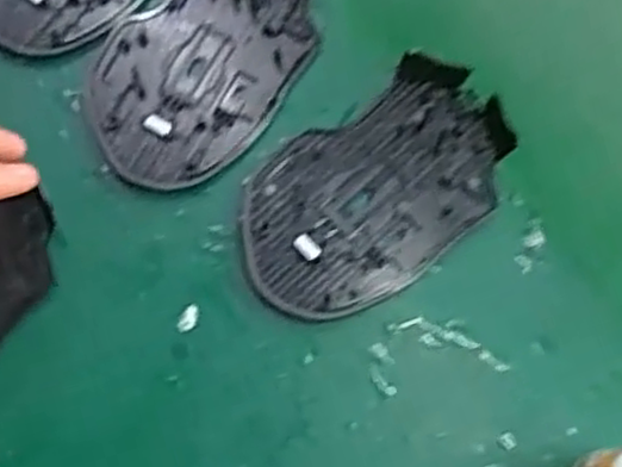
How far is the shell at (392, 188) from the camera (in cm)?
33.0
